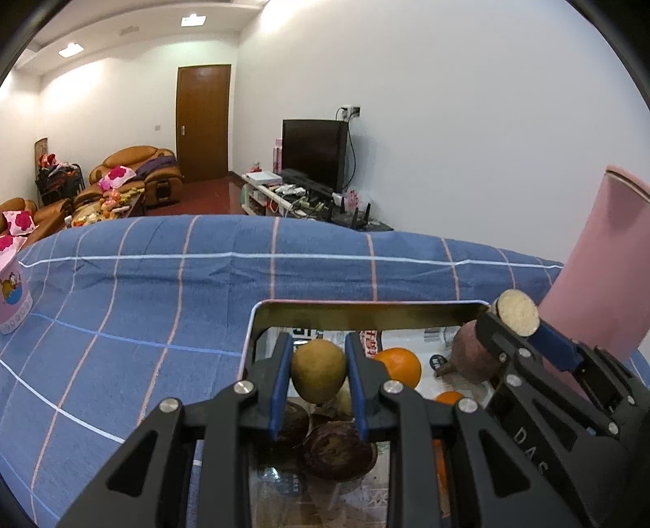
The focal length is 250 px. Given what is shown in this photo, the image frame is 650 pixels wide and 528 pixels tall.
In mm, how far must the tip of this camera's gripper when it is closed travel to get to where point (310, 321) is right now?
56

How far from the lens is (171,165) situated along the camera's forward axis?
2643 millimetres

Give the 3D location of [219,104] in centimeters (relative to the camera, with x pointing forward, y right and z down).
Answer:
(313.4, -160.3, -283.8)

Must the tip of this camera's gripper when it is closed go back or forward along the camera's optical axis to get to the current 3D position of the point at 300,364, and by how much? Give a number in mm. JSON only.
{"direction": "back", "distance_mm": 29}

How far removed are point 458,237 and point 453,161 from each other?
13.54 inches

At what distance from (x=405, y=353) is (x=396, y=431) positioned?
9.8 cm

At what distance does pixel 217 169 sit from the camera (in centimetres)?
376.5

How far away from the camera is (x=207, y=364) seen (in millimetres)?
170

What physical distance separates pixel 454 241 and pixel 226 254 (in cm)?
24.1

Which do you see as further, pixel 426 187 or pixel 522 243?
pixel 426 187

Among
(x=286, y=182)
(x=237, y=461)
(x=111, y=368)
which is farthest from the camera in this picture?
(x=286, y=182)

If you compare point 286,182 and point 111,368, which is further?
point 286,182

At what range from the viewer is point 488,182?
771 mm

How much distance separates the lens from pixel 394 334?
20.0 cm

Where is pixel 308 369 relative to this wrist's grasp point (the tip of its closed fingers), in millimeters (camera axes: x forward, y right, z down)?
(-31, -4, 4)

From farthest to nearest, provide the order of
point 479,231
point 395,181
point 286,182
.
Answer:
1. point 286,182
2. point 395,181
3. point 479,231

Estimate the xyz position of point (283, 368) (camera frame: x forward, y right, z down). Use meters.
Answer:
(0.092, -0.013, 0.035)

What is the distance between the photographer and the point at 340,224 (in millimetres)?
1214

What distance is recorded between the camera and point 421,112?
3.017ft

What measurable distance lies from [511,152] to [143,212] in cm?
263.4

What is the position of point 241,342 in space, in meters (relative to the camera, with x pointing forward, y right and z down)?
(0.192, -0.062, 0.053)

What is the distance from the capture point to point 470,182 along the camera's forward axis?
2.782ft

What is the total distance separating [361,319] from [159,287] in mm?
189

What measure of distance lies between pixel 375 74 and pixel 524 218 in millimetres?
1102

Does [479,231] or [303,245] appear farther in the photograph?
[479,231]

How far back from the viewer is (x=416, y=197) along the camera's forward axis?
1.12m

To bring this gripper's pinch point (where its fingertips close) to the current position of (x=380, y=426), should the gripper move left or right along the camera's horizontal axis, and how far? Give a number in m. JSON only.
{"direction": "right", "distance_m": 0.020}
